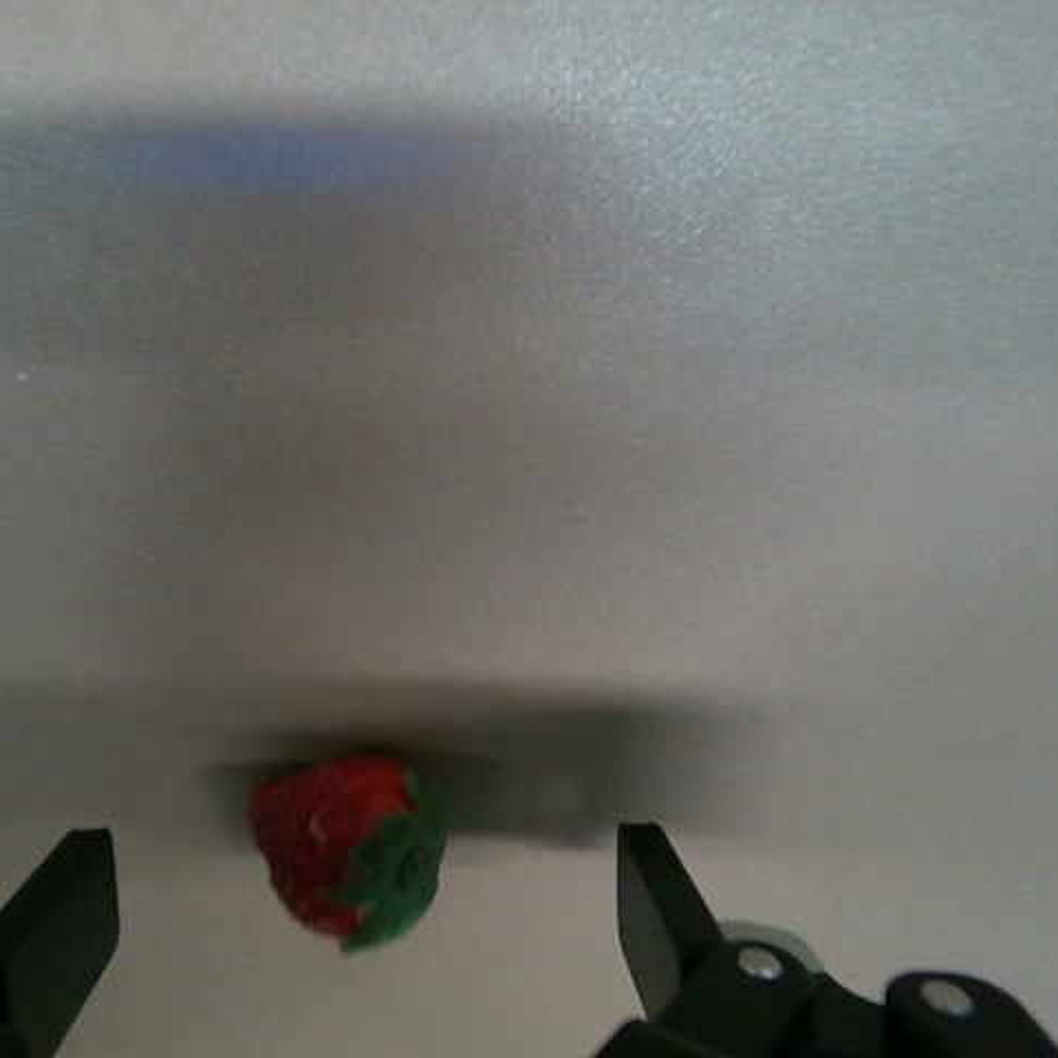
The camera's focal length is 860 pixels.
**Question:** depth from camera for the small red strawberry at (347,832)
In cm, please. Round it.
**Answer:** 14

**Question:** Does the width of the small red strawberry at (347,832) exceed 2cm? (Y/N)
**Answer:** Y

